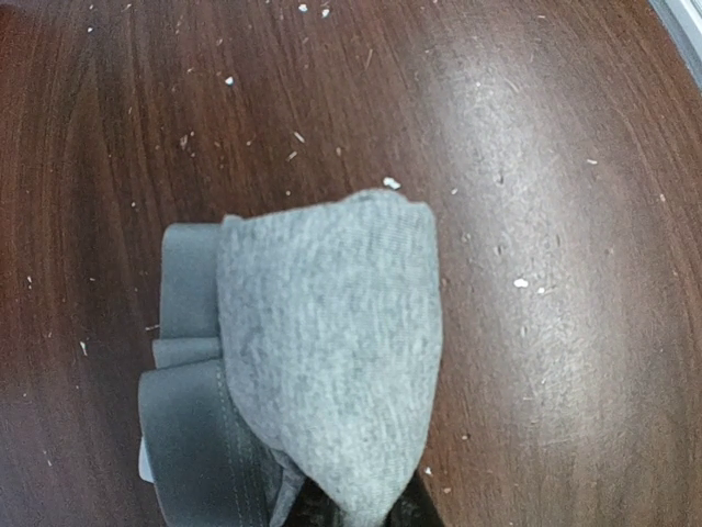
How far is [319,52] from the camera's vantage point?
0.116m

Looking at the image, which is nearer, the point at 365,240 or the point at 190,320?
the point at 365,240

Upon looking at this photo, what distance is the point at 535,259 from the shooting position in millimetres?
106

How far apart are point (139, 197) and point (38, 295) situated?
7.1 centimetres

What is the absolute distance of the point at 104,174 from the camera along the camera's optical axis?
119mm

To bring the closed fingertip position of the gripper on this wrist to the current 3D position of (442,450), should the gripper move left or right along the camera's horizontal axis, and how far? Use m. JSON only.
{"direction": "right", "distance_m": 0.025}

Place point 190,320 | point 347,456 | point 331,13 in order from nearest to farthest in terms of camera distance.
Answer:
1. point 347,456
2. point 190,320
3. point 331,13

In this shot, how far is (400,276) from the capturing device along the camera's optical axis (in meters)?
0.072

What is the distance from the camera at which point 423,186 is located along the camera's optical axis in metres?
0.110

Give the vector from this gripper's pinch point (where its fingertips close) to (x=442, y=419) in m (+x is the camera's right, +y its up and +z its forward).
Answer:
(0.024, 0.008, 0.012)

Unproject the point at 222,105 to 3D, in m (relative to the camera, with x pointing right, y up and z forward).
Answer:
(-0.050, 0.060, 0.117)

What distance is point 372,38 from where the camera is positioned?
0.376ft

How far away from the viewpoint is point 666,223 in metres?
0.103

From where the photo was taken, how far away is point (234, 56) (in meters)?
0.118

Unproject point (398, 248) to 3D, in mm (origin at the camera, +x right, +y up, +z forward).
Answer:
(7, 5, 72)

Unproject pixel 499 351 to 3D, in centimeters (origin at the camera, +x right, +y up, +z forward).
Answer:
(4.2, -2.3, 10.6)

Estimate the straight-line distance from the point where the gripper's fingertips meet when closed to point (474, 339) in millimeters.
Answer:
49

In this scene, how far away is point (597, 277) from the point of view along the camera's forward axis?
10.4 cm

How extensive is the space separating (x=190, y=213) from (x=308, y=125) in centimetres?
4.9

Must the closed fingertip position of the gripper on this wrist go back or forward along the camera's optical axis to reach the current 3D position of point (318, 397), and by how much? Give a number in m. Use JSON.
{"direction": "back", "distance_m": 0.029}

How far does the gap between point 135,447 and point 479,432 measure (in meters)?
0.124

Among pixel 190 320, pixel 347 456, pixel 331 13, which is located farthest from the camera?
pixel 331 13

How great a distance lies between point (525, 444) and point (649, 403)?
0.052m

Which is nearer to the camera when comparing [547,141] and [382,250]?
[382,250]

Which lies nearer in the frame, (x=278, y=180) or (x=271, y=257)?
(x=271, y=257)

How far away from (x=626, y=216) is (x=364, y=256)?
0.100 metres

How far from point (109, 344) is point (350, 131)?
4.57 inches
